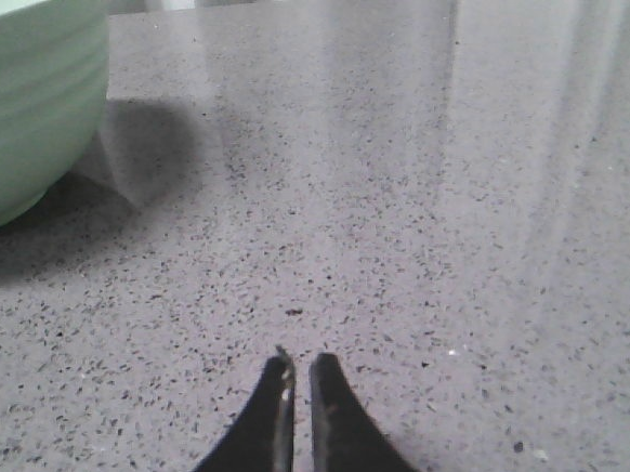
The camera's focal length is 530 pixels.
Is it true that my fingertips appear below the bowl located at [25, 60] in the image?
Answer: Yes
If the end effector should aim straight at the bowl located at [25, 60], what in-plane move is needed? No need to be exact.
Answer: Left: 95 mm, up: 67 mm
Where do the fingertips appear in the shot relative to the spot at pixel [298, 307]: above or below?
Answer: Below
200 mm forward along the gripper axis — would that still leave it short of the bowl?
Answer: No
